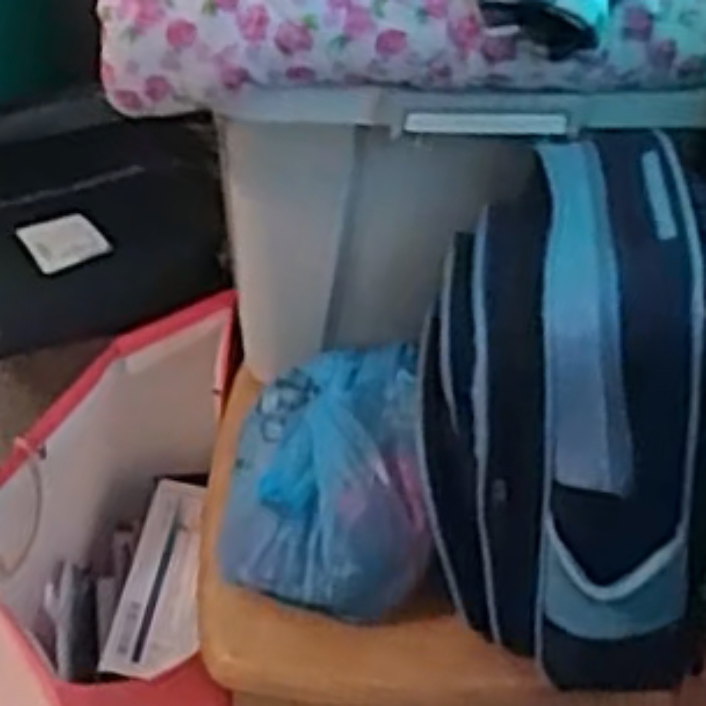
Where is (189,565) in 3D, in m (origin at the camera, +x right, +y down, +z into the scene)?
(-0.155, 0.200, 1.270)

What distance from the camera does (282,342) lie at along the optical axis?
120.9 centimetres

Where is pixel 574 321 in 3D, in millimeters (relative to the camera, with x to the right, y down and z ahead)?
(137, -20, 837)

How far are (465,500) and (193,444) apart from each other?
1.770ft

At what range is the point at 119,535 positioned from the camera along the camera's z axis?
1479 millimetres

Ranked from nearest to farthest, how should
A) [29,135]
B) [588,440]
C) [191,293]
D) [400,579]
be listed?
[588,440], [400,579], [191,293], [29,135]

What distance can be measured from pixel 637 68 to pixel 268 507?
1.403 ft

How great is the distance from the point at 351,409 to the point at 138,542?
0.501 metres

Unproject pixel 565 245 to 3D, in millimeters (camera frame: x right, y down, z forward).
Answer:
(142, -73, 901)

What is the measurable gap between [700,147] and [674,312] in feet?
0.709

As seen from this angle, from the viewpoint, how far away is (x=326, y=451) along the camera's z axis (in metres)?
1.030

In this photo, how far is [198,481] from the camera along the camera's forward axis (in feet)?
4.894

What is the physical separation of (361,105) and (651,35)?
211 millimetres

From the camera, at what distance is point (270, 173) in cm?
103.6

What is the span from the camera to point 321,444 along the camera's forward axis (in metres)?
1.039

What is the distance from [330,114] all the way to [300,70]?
0.171 ft

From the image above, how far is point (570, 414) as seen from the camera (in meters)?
0.868

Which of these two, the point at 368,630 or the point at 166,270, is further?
the point at 166,270

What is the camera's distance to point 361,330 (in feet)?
3.781

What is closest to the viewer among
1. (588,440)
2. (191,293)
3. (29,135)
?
(588,440)

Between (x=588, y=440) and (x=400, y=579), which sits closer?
(x=588, y=440)

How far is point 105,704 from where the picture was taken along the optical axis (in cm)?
105.7

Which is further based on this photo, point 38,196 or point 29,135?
point 29,135
